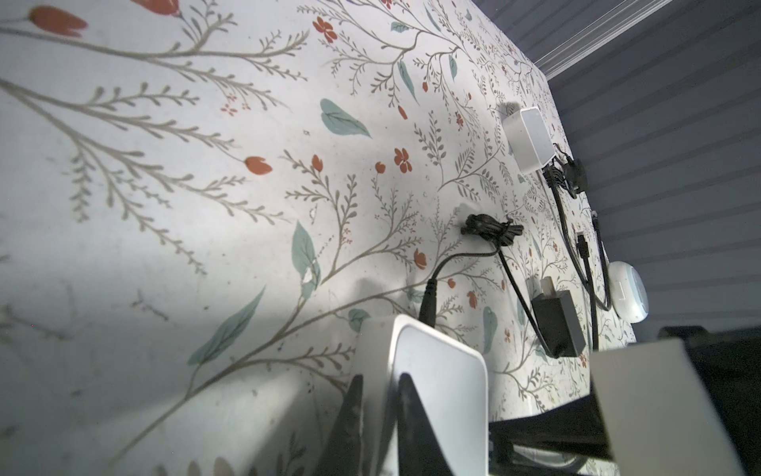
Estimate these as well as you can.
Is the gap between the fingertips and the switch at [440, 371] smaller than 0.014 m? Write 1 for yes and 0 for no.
0
